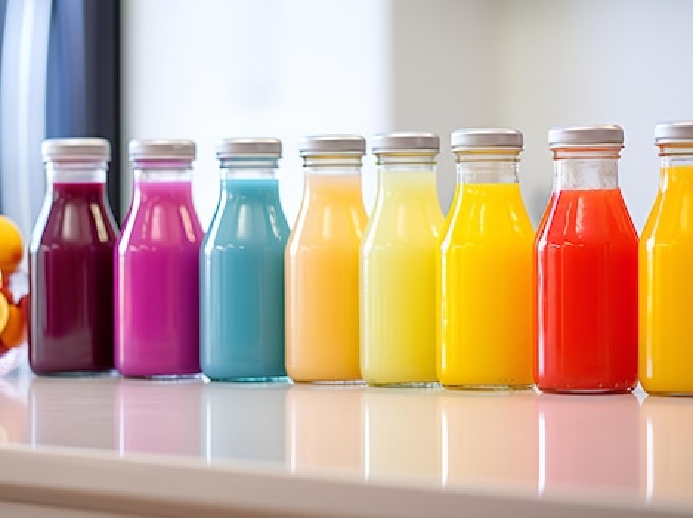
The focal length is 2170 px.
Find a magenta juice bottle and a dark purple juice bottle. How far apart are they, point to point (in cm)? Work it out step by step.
Magenta juice bottle: pixel (160, 264), depth ≈ 143.9 cm
Dark purple juice bottle: pixel (73, 261), depth ≈ 147.5 cm
Difference across the image ≈ 6.2 cm
Depth difference = 147.5 - 143.9 = 3.6 cm
Distance = √(difference across the image² + depth difference²) = √(6.2² + 3.6²) = 7.2 cm
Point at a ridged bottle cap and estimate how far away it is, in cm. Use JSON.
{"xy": [585, 136], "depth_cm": 130.8}
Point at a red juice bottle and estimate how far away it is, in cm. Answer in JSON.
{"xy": [585, 270], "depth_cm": 130.6}
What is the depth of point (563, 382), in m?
1.31
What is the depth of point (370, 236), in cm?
136.7
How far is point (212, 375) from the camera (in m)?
1.42
